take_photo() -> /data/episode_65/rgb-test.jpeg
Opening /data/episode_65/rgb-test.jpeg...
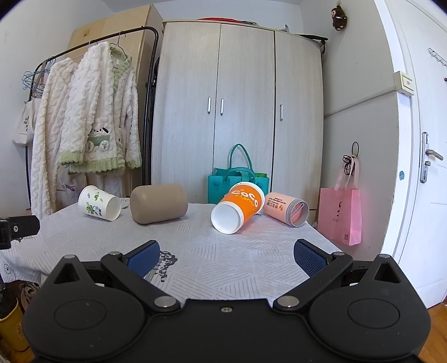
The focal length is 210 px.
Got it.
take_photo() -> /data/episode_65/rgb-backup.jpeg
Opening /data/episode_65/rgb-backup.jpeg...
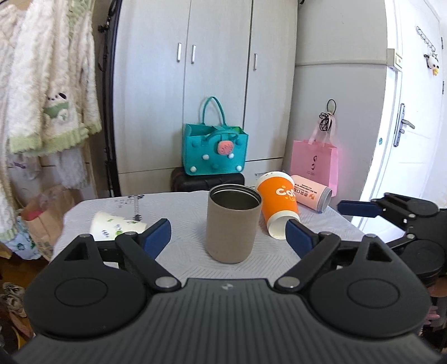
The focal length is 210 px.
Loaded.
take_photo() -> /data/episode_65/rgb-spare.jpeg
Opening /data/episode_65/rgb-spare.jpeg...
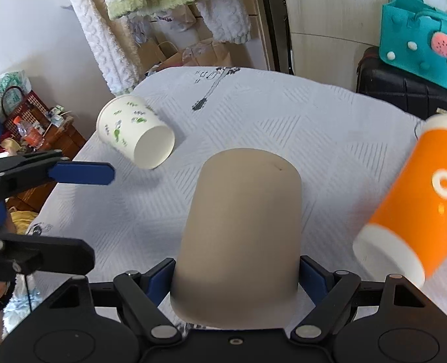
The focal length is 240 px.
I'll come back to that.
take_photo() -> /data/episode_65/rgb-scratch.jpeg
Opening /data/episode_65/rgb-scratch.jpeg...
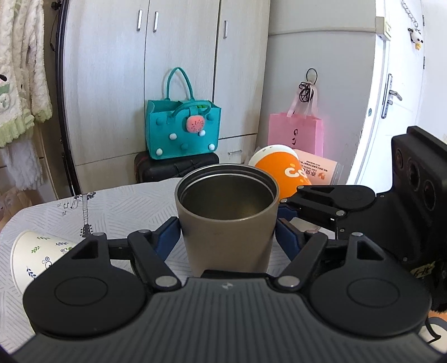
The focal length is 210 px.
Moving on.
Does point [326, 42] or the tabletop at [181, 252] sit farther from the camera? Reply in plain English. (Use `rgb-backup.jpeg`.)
My answer is point [326, 42].

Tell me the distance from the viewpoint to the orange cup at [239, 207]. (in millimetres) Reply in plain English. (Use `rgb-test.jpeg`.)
Close to 371 mm.

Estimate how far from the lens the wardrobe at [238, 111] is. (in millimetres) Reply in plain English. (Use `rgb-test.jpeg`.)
Approximately 1106 mm.

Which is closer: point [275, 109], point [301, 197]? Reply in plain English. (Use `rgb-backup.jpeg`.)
That's point [301, 197].

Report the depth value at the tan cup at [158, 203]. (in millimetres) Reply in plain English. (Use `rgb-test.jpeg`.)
Roughly 375 mm from the viewpoint.

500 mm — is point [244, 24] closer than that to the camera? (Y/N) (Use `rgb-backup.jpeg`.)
N.

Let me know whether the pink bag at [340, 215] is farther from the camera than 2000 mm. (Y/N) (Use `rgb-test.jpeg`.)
N.

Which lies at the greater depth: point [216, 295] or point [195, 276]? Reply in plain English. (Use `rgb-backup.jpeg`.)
It's point [195, 276].

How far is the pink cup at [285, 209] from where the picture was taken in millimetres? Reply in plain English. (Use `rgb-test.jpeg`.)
Roughly 422 mm from the viewpoint.

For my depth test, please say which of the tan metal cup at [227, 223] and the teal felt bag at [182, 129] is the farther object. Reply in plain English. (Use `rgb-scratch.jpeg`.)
That would be the teal felt bag.

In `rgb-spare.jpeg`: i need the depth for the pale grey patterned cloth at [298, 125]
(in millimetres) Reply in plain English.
About 245 mm from the camera.

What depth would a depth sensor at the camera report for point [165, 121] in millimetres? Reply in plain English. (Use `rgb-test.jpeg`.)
Maybe 1071 mm.

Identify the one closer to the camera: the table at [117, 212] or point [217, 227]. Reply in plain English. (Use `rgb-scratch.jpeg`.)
Pretty sure it's point [217, 227].

